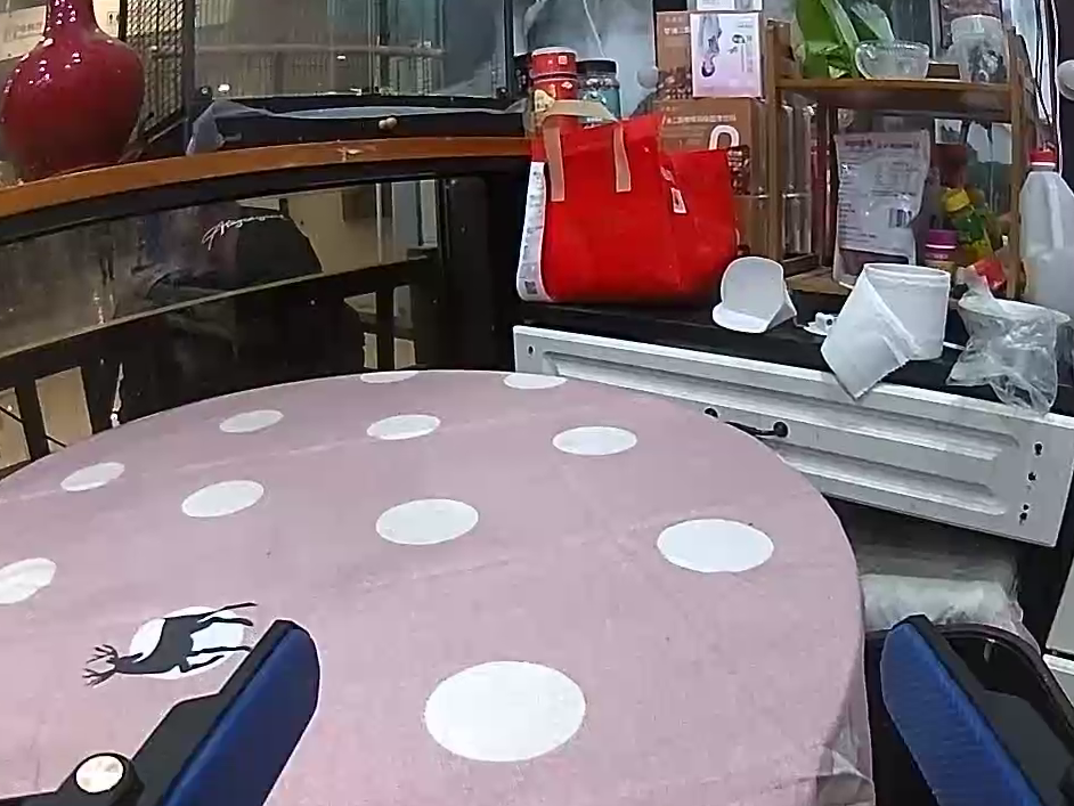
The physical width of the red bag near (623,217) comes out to 307 millimetres.
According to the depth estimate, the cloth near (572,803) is 245 millimetres from the camera.
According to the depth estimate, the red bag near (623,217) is 931 millimetres from the camera.
